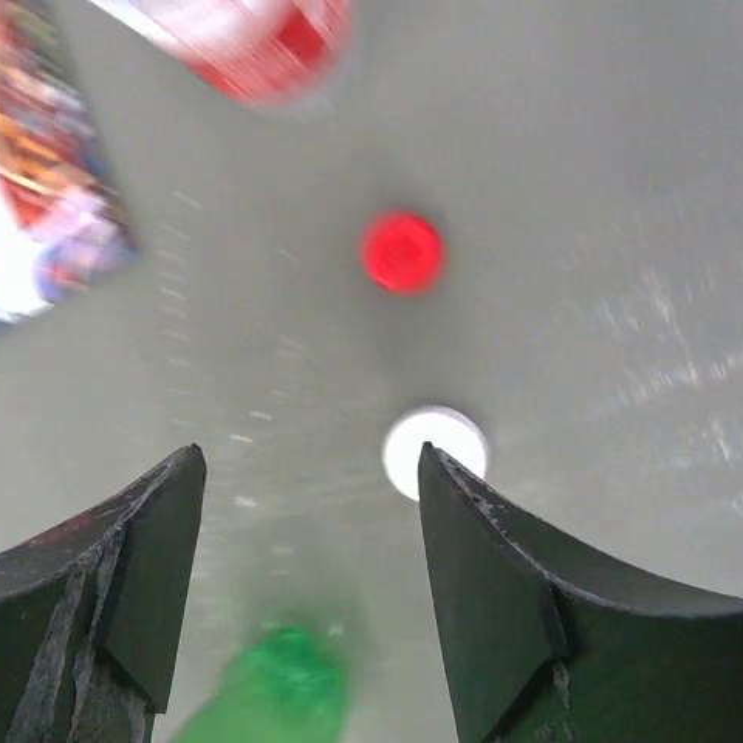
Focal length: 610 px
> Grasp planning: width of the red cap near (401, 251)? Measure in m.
About 0.03 m, judging by the image.
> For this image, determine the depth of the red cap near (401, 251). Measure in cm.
25 cm from the camera.
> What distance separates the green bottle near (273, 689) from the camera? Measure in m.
0.25 m from the camera.
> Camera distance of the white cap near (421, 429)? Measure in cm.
Somewhere near 26 cm.
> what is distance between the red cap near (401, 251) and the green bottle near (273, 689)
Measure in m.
They're about 0.19 m apart.
